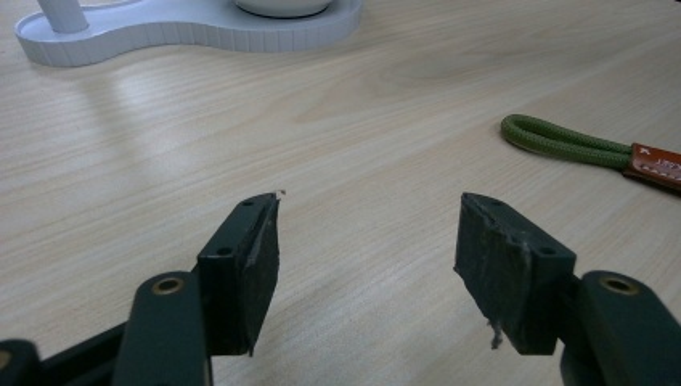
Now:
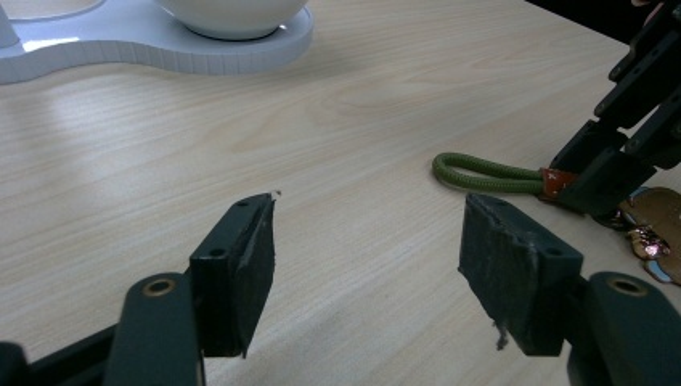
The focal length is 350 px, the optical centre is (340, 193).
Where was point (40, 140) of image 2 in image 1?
[113, 115]
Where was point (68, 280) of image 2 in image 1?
[149, 242]
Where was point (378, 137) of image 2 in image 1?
[442, 107]
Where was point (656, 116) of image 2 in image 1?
moved
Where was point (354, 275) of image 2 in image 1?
[435, 241]
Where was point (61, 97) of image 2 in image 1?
[128, 76]
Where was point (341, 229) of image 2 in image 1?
[415, 195]
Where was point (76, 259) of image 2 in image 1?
[154, 223]
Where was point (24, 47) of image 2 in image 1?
[93, 31]
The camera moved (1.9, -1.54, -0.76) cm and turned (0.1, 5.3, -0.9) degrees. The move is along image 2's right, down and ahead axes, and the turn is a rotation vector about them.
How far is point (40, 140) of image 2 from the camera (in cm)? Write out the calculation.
Same point in image 1: (113, 115)
Lens distortion: small
Corrected for the turn = (113, 115) rotated by (-0.1, -5.3, 0.9) degrees = (65, 106)
Shift in y = 106 - 140 = -34 px
Pixels from centre = 106 - 193 = -87 px
Depth = (focal length * move down - pixels from centre * move ahead) / shift = (350 * (-1.54) - (-87) * (-0.76)) / (-34) = (-539 - 66.12) / (-34) = -605.12 / (-34) = 17.8 cm
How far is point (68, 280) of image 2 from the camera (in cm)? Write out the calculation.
Same point in image 1: (149, 242)
Lens distortion: small
Corrected for the turn = (149, 242) rotated by (-0.1, -5.3, 0.9) degrees = (104, 242)
Shift in y = 242 - 280 = -38 px
Pixels from centre = 242 - 193 = 49 px
Depth = (focal length * move down - pixels from centre * move ahead) / shift = (350 * (-1.54) - 49 * (-0.76)) / (-38) = (-539 - (-37.24)) / (-38) = -501.76 / (-38) = 13.2 cm
